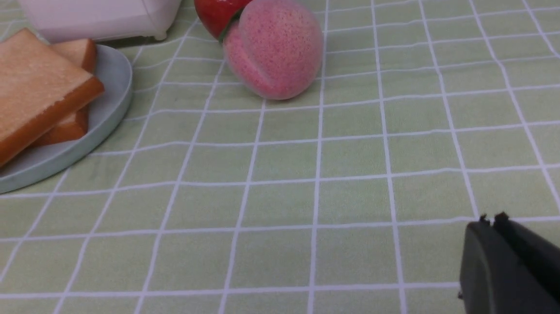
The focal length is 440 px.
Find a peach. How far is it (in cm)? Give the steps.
Pixel: (272, 44)
Endpoints: (246, 86), (306, 8)
Size in the image = √((306 - 246)² + (86 - 8)²) = 98 px
Physical size ≈ 7.6 cm
Depth = focal length · physical size / size in the image = 440 · 7.6 / 98 = 34.1 cm
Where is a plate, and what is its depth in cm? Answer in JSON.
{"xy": [44, 160], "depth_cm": 32.5}
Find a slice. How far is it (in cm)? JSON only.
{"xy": [48, 87], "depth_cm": 35.6}
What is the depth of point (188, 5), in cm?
50.7
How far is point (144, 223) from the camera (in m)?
0.29
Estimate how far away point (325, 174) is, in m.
0.30
